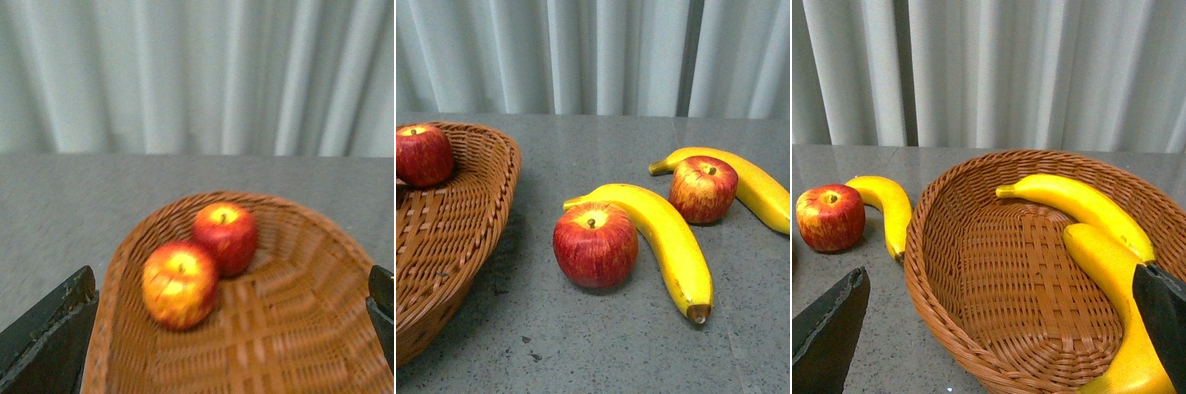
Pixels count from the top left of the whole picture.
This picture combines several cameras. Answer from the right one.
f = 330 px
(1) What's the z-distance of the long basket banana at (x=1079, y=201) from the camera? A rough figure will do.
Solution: 15 inches.
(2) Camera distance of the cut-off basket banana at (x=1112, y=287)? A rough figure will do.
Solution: 11 inches.
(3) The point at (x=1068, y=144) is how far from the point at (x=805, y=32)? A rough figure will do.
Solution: 21 inches.
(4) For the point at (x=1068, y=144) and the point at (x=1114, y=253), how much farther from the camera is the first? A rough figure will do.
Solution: 15 inches.
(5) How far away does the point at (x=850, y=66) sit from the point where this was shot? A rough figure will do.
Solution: 23 inches.
